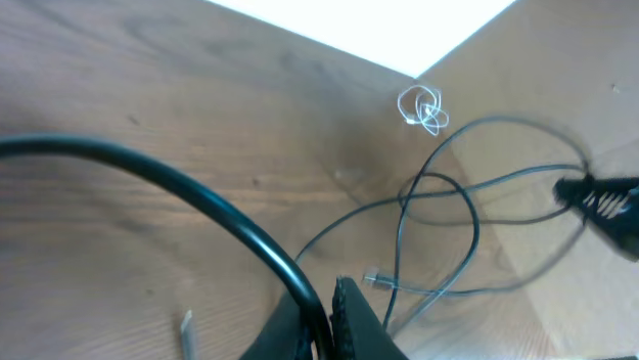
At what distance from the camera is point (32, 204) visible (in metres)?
0.250

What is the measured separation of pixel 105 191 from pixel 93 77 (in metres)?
0.125

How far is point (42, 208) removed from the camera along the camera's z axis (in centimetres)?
25.3

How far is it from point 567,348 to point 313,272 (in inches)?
30.05

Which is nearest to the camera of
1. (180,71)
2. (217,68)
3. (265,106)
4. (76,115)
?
(76,115)

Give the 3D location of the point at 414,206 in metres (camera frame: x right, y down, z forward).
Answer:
(0.185, 0.051, 0.643)

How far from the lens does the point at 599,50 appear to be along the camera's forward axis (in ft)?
2.343

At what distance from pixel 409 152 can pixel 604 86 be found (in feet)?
1.477

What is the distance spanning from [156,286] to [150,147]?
0.454 feet

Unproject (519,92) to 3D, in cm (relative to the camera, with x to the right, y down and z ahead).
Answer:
(50.1, -21.8, 81.9)

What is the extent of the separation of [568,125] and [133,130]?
34.74 inches

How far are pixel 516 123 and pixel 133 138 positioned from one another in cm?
85.1

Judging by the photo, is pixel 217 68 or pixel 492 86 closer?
pixel 217 68

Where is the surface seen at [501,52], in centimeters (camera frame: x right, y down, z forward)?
(46.4, -32.5, 83.6)

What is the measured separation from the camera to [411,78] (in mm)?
987

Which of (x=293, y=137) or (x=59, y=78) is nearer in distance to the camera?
(x=59, y=78)

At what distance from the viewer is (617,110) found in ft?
2.314

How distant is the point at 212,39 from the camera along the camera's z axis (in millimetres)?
474

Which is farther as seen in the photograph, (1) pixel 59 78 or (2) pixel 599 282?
(2) pixel 599 282

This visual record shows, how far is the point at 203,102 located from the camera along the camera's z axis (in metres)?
0.409

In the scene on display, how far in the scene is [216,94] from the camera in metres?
0.430

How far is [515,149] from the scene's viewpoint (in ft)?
2.734

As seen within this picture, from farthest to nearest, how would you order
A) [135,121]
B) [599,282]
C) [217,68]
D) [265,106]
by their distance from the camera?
[599,282], [265,106], [217,68], [135,121]
